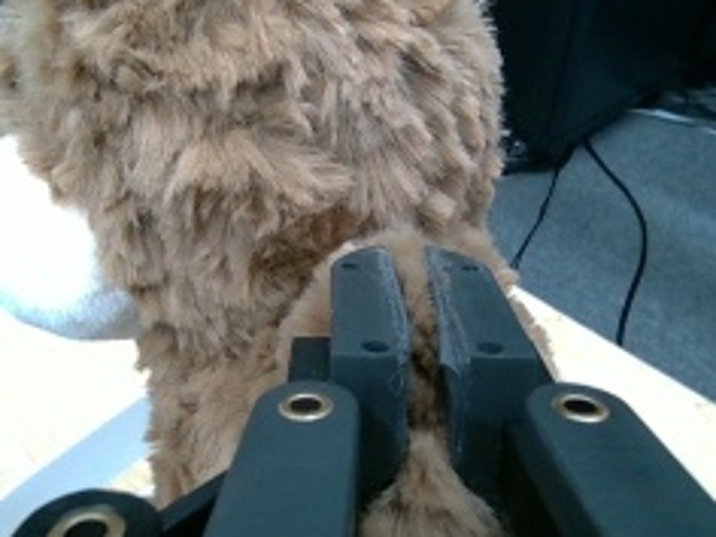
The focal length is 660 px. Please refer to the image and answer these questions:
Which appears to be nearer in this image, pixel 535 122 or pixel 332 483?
pixel 332 483

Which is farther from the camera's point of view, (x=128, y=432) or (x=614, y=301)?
(x=614, y=301)

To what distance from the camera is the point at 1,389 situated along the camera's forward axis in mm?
475

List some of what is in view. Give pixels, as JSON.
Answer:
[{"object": "bear", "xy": [241, 128]}]

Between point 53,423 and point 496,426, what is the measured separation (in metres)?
0.45

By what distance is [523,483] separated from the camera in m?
0.07

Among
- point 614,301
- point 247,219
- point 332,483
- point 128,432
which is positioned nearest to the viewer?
point 332,483

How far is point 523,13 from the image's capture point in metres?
1.40

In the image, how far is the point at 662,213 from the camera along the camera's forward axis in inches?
59.62

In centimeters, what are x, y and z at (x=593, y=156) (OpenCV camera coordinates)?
(59.2, -28.3, 167.3)

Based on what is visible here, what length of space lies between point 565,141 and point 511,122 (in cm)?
13.9

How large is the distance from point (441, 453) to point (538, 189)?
1.57m

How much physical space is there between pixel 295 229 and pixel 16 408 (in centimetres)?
43.6

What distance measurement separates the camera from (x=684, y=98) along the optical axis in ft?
6.05

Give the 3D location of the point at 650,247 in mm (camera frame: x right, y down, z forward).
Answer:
(634, -46, 1436)

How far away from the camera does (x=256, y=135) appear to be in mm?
108

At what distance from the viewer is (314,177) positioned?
11.0 centimetres

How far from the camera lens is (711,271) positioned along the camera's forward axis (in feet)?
4.54
